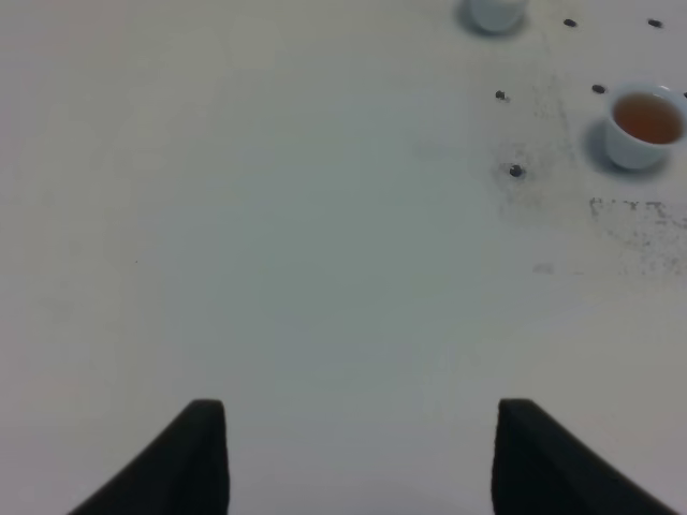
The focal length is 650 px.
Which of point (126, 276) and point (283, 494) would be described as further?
point (126, 276)

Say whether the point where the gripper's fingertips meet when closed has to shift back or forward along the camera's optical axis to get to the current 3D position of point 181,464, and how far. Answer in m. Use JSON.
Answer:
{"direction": "back", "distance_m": 0.028}

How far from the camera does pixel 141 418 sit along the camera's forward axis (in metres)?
0.347

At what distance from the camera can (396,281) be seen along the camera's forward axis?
401 millimetres

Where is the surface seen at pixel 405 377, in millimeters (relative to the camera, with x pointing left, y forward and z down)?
(-31, 367, 65)

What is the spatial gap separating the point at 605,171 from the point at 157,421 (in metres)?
0.336

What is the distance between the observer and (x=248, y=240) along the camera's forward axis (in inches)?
16.25

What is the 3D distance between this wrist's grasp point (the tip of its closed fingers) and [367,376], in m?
0.245

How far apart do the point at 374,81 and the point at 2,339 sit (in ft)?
1.013

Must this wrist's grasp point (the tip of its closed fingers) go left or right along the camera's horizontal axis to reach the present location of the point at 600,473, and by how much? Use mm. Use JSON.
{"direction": "right", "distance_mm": 32}

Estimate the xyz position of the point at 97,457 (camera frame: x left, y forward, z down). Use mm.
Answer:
(129, 335, 100)

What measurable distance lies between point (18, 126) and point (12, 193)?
61mm

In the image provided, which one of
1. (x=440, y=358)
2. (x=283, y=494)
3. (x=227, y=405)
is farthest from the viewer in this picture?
(x=440, y=358)

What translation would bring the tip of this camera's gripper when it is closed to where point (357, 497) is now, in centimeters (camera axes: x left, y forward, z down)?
(-0.1, 20.6, 8.9)

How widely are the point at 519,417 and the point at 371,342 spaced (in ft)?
0.886

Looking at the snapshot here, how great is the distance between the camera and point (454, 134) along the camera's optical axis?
0.471 metres

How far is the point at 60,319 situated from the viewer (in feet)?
1.238

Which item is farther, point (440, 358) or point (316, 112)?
point (316, 112)

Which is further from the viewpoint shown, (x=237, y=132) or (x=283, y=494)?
(x=237, y=132)

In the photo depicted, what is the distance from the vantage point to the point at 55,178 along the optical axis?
43.3 cm

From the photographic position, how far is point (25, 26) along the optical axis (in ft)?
1.695

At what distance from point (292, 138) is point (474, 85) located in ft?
0.491

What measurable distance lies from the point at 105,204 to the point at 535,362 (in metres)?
0.285

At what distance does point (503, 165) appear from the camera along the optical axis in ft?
1.499

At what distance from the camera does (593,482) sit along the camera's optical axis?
0.089 meters

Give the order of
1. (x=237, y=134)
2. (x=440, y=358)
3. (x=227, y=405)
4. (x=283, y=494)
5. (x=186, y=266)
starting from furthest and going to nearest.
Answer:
(x=237, y=134) > (x=186, y=266) > (x=440, y=358) > (x=227, y=405) > (x=283, y=494)

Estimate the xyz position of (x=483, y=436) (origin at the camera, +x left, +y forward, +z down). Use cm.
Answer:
(-2.3, 11.3, 3.0)
